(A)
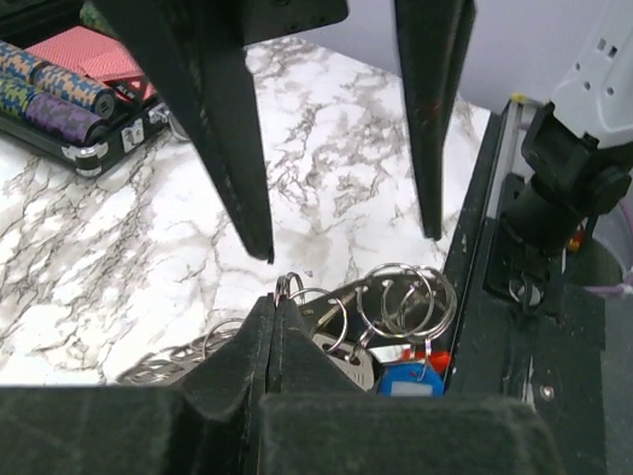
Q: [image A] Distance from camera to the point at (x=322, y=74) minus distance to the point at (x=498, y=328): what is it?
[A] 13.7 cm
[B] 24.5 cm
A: [B] 24.5 cm
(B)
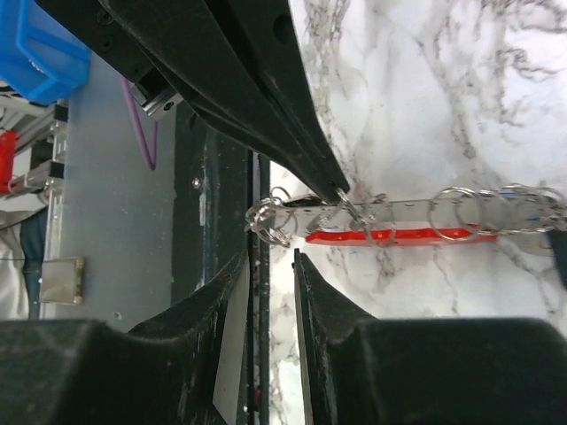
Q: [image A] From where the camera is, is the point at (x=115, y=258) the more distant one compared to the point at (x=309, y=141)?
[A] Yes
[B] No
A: [B] No
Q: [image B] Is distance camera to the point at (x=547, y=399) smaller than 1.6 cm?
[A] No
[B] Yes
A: [A] No
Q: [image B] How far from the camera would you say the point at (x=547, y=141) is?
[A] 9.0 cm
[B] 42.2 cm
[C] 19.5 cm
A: [C] 19.5 cm
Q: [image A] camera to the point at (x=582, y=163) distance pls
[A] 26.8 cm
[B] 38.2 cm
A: [B] 38.2 cm
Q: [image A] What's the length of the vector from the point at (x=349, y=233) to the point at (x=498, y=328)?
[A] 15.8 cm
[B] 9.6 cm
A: [A] 15.8 cm
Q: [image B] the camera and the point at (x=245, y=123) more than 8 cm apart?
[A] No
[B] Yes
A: [B] Yes
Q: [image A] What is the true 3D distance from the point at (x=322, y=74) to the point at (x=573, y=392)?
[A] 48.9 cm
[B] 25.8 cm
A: [A] 48.9 cm
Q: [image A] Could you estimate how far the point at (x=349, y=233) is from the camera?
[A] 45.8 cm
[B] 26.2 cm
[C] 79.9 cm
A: [A] 45.8 cm
